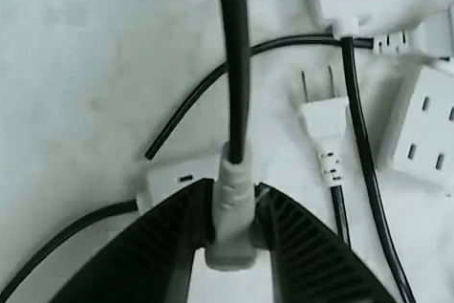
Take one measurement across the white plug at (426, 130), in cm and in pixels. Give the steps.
Actual size ~ 4.8 cm
Endpoints: (412, 175), (446, 74)
Size in pixels = sqrt((446 - 412)**2 + (175 - 74)**2) = 107 px
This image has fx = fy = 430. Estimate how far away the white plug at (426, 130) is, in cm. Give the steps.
Depth = focal length * actual size / size in pixels = 430 * 4.8 / 107 = 19.3 cm
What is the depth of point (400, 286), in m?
0.189
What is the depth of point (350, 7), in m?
0.200
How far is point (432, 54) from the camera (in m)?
0.200
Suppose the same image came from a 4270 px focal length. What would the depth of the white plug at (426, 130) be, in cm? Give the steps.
Depth = focal length * actual size / size in pixels = 4270 * 4.8 / 107 = 191.6 cm
